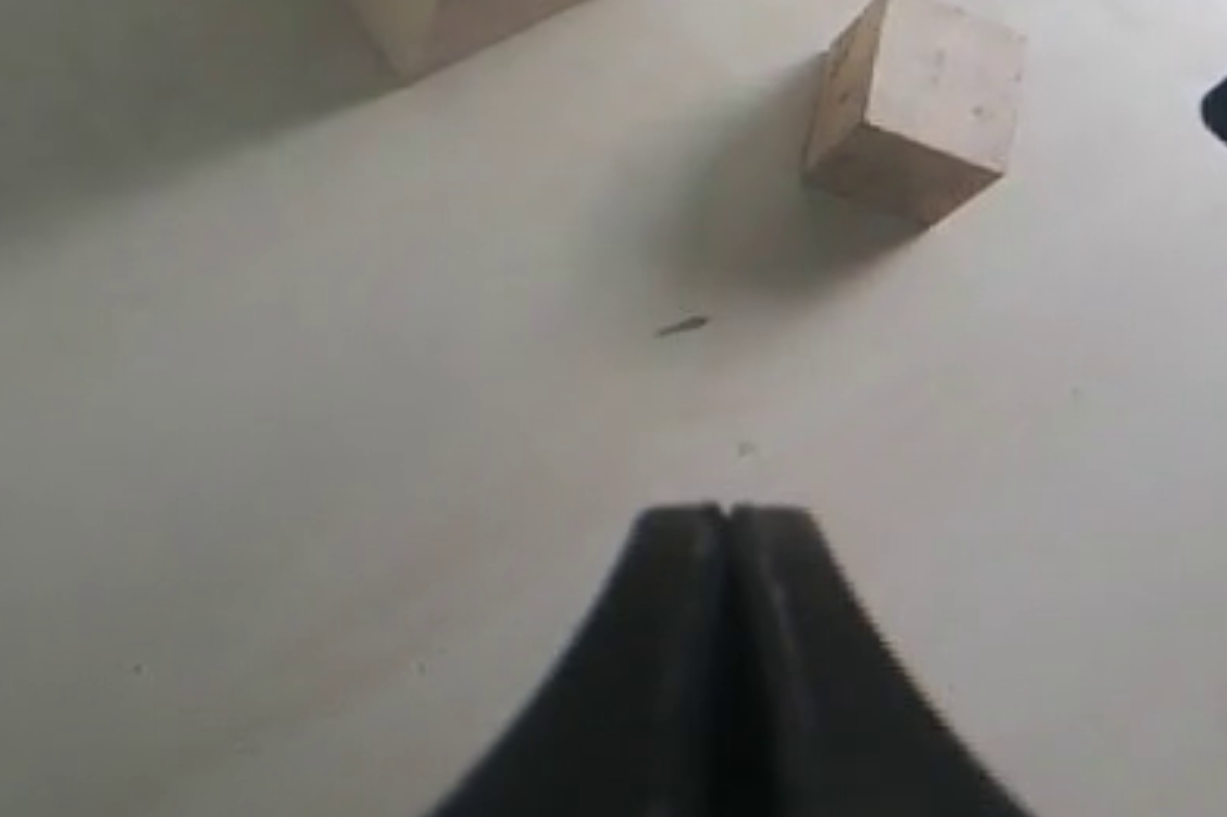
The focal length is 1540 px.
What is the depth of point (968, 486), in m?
0.376
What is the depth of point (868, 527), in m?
0.364
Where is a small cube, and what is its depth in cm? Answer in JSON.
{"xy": [921, 92], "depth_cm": 36.5}
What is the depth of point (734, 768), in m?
0.100
